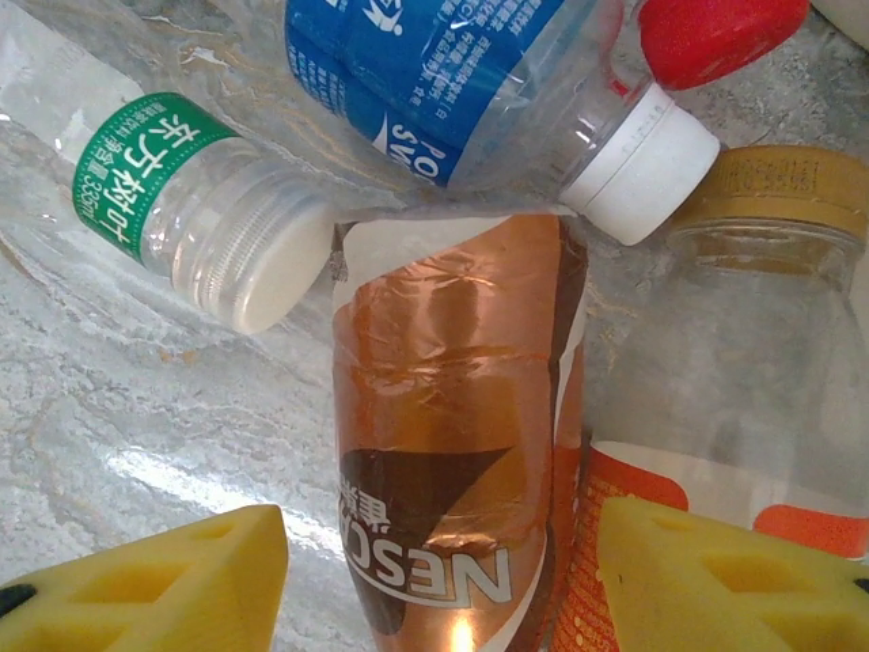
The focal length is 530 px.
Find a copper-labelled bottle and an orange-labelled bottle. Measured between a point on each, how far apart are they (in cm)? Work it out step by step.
Copper-labelled bottle: pixel (455, 448), depth: about 9.5 cm
Orange-labelled bottle: pixel (761, 448), depth: about 15.2 cm
Difference in the image plane: about 9.2 cm
Depth difference = 15.2 - 9.5 = 5.7 cm
Distance = sqrt(difference in the image plane^2 + depth difference^2) = sqrt(9.2^2 + 5.7^2) = 10.8 cm
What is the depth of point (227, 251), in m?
0.11
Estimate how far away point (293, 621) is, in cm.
16.1
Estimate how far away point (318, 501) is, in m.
0.16
